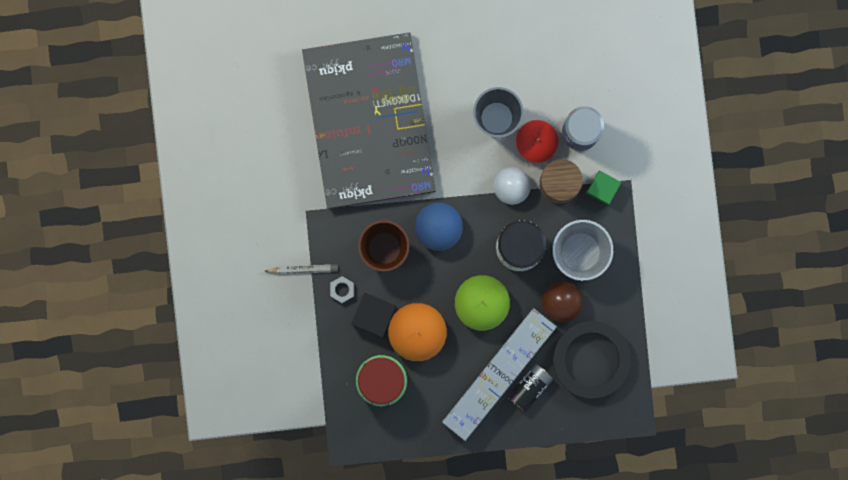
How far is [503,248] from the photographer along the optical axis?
512.3cm

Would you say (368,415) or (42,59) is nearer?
(368,415)

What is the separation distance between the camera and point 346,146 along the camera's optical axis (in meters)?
5.219

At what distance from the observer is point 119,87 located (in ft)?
19.813

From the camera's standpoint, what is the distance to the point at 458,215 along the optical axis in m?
5.202

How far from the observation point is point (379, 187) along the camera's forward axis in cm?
521.7

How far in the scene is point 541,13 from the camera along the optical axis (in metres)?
5.260

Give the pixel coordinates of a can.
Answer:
(582, 128)

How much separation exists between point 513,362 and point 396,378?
0.560 ft

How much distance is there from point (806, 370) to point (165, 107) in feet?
4.267

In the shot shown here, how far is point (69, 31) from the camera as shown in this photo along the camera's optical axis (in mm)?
6043

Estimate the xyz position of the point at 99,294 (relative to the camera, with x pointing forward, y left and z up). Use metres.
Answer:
(6.025, 0.521, -0.087)

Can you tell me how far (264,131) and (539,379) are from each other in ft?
1.699

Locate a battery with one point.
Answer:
[530,387]

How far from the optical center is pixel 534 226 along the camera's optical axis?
16.815 ft

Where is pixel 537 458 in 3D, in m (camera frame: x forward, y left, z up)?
(6.014, -0.182, -0.350)

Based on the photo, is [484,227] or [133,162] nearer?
[484,227]

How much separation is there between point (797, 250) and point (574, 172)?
95.1cm
